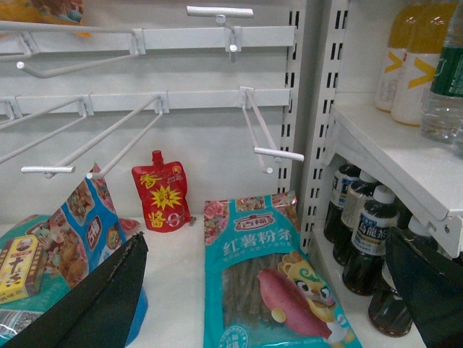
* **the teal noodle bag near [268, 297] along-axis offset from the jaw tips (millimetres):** 193
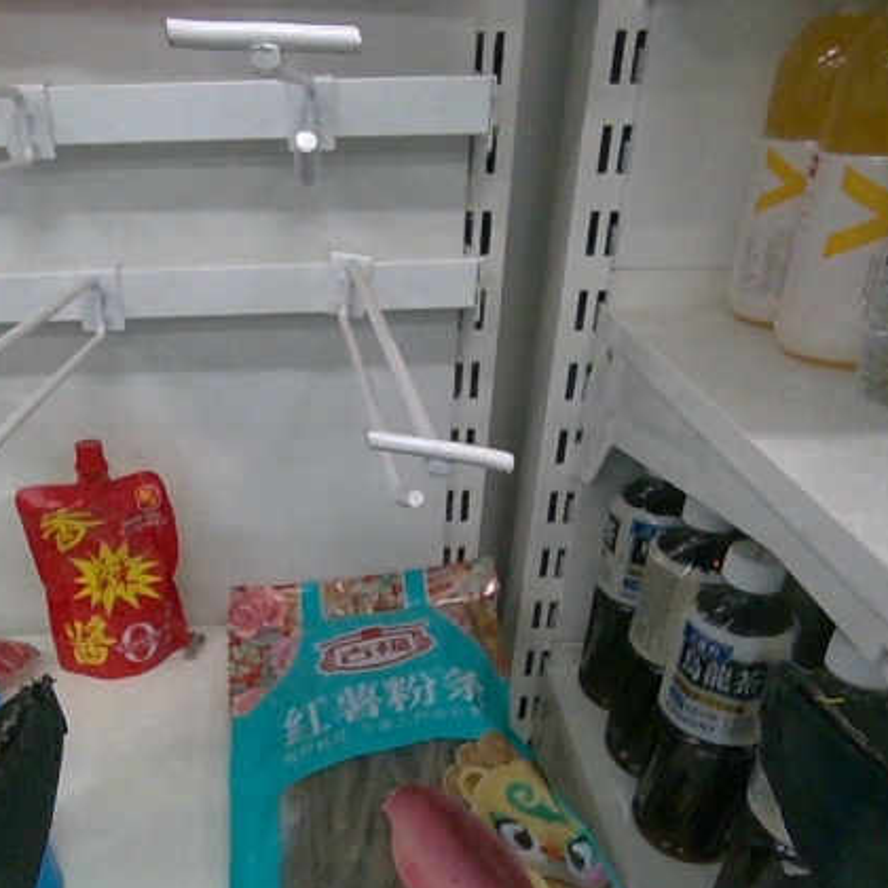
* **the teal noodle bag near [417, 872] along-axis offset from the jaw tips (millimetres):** 190
